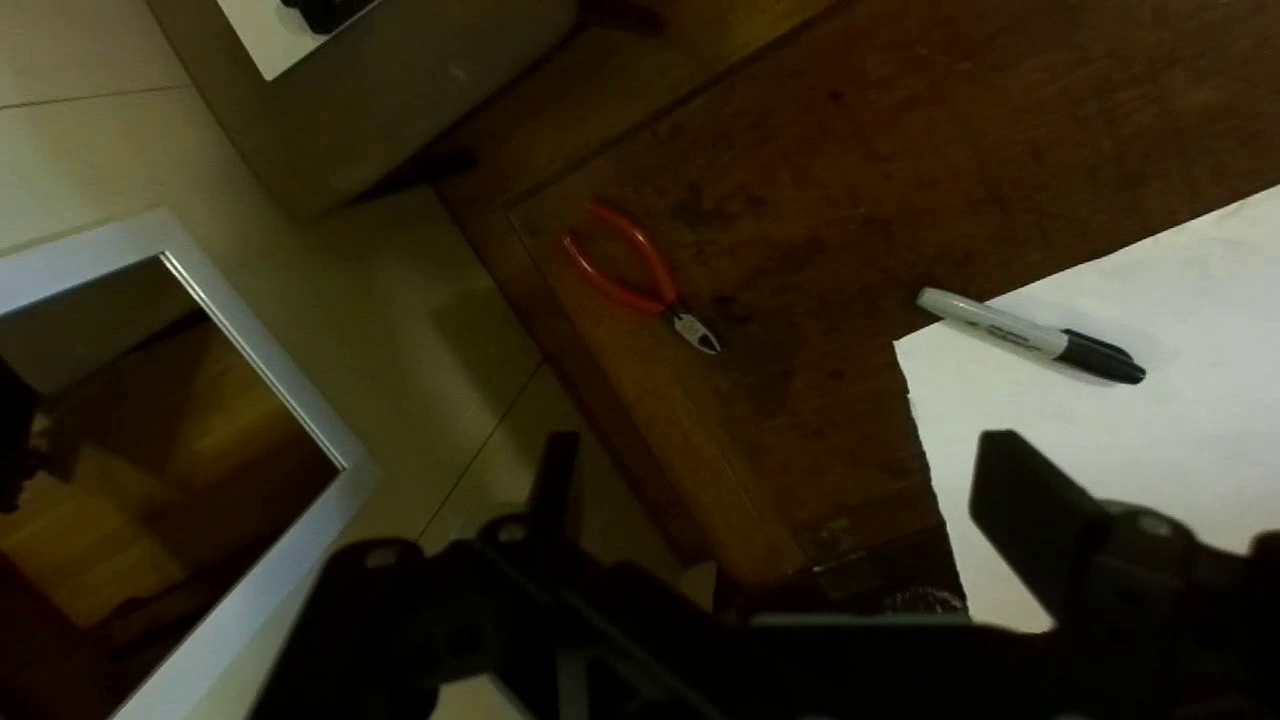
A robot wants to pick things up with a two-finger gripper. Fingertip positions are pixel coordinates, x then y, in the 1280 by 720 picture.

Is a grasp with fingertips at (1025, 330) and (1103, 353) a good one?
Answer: No

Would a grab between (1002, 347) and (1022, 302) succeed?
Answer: Yes

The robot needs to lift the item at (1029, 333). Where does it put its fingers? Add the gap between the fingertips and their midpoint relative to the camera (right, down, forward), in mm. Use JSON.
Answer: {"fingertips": [[1010, 356], [1042, 302]], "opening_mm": 37, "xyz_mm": [230, -21, 442]}

